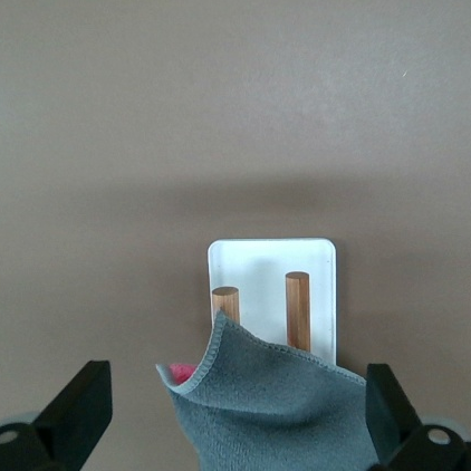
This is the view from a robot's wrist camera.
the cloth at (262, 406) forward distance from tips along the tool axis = 6.7 centimeters
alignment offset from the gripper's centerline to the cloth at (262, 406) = right 0.7 centimeters, then down 5.2 centimeters
